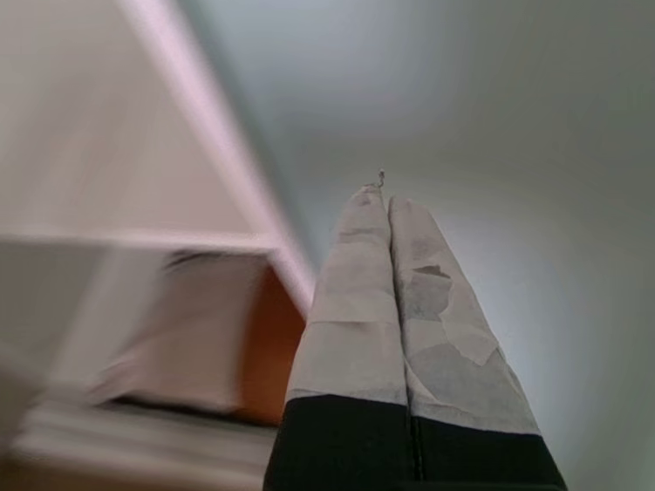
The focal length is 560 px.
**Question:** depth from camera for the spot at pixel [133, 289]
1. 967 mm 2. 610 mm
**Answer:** 1

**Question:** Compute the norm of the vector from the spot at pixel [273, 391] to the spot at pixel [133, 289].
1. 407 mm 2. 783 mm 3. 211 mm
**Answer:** 1

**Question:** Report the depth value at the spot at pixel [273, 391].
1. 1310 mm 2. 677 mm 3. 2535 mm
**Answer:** 2

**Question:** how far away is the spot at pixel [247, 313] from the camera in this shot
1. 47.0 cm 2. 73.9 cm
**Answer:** 2

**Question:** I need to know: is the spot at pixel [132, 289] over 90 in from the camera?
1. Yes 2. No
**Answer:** 2

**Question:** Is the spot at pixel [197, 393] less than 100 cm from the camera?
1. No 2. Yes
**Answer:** 2

